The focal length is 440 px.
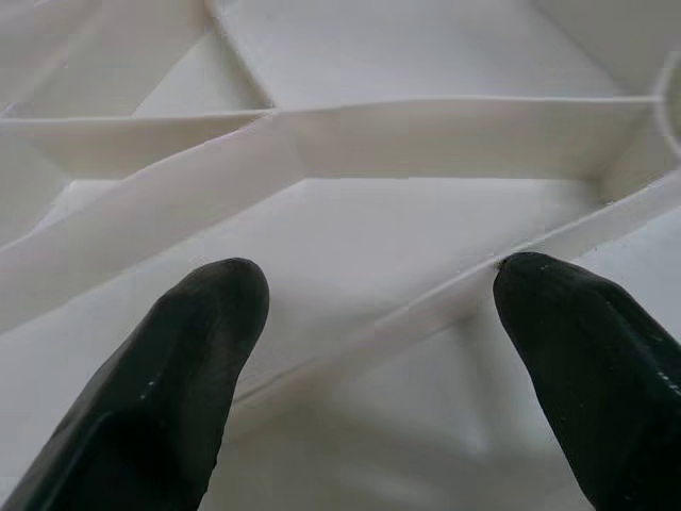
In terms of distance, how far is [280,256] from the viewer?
0.434ft

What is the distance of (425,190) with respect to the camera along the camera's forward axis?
0.135 m

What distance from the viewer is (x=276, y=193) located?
5.58 inches

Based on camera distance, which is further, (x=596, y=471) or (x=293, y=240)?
(x=293, y=240)

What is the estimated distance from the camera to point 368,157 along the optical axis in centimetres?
13.3

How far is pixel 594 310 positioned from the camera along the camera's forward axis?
0.222 feet

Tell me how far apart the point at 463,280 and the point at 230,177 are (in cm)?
7.4

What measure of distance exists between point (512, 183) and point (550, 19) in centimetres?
7.5

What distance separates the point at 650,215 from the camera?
11.4 cm

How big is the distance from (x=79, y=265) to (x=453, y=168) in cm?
11.6

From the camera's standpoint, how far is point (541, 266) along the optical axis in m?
0.085

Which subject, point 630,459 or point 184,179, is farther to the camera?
point 184,179

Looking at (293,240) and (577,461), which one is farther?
(293,240)

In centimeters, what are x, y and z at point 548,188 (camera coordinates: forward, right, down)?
(12.7, 6.0, -2.0)

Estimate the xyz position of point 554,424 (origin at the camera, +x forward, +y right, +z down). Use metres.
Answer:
(0.075, 0.037, 0.029)

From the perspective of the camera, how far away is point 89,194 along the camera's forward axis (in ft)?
0.508

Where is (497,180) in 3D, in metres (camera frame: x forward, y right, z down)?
(0.132, 0.047, -0.023)

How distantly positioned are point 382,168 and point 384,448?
0.080m

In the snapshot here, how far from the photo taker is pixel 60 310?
132 millimetres

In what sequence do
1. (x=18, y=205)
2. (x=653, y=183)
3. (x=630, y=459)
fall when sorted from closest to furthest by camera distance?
(x=630, y=459)
(x=653, y=183)
(x=18, y=205)

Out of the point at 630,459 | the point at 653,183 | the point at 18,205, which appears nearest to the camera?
the point at 630,459

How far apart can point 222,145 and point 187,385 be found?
77mm

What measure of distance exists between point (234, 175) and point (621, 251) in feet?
0.364
